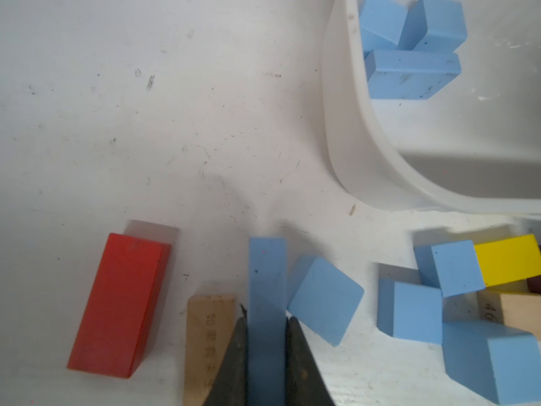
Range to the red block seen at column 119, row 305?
11.2 cm
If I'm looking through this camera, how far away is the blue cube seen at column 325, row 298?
11.2 cm
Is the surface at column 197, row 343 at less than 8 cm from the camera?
Nope
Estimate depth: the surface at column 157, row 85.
15.1 cm
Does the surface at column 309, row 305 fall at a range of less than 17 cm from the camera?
Yep
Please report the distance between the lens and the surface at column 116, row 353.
10.8 cm
